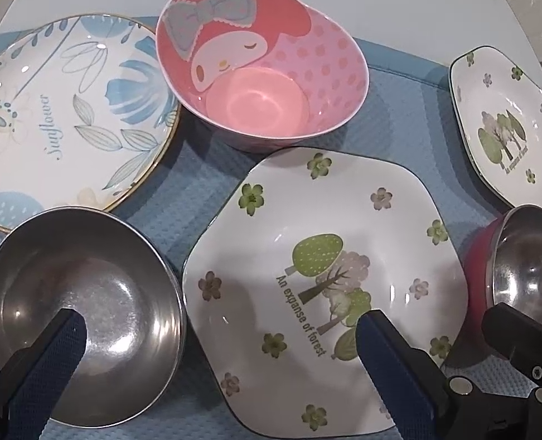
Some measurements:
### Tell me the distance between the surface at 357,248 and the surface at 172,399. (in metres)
0.156 metres

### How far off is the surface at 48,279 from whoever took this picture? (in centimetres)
16.7 centimetres

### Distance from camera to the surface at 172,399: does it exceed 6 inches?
yes

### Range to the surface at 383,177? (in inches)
8.8 inches

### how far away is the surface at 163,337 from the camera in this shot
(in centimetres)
17.0 centimetres

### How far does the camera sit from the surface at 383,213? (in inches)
9.1 inches

